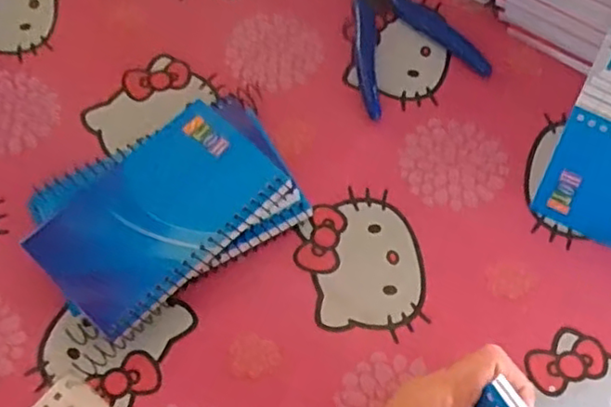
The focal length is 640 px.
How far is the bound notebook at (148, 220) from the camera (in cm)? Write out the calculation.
Edges: (50, 279), (268, 137)
True size: about 14.8 cm
Size in pixels = sqrt((268 - 50)^2 + (279 - 137)^2) = 260 px
Distance = focal length * true size / size in pixels = 640 * 14.8 / 260 = 36.4 cm
